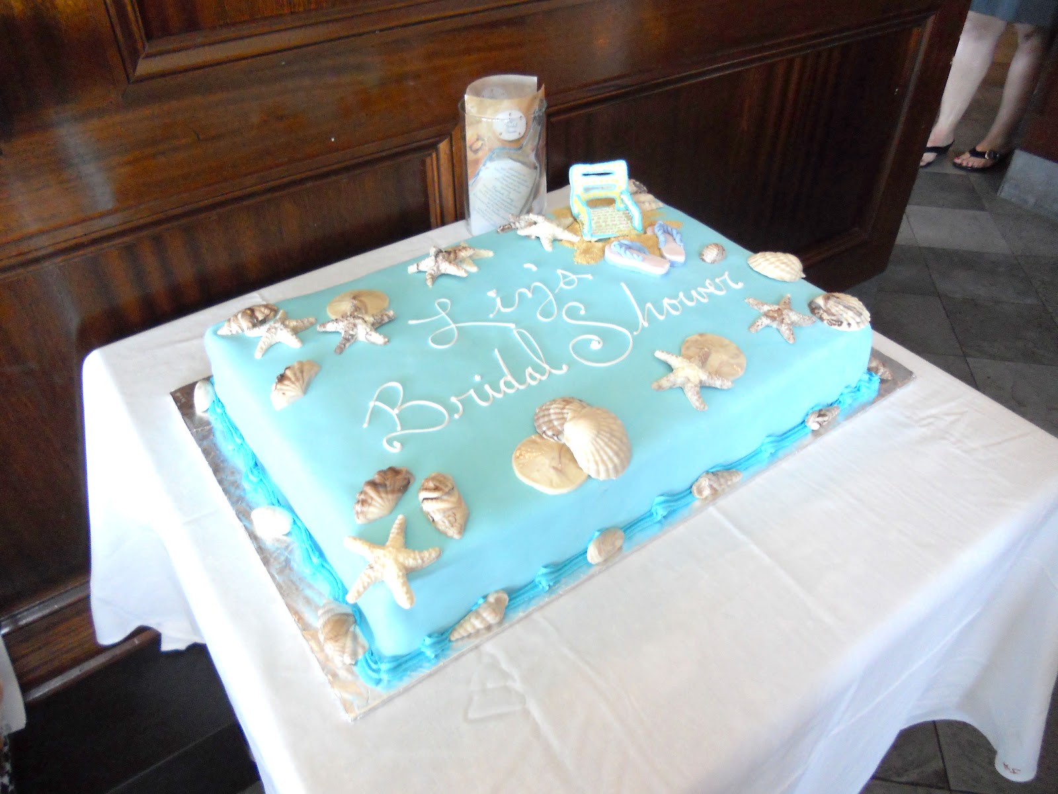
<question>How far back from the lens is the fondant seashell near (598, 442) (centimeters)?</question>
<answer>58 centimeters.</answer>
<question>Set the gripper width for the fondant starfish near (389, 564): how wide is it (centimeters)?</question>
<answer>5 centimeters.</answer>
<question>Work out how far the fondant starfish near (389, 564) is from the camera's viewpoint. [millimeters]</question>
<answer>533 millimeters.</answer>
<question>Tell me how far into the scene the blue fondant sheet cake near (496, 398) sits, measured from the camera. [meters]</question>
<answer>0.64 meters.</answer>
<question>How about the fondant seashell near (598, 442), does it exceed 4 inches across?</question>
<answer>No.</answer>
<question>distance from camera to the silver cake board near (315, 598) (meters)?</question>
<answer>0.59 meters.</answer>
